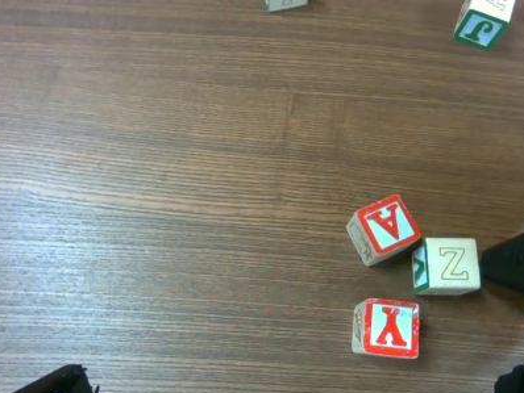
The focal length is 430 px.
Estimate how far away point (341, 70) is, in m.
0.306
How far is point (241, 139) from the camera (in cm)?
28.6
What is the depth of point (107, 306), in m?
0.250
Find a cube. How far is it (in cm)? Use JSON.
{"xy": [385, 337], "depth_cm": 22.7}
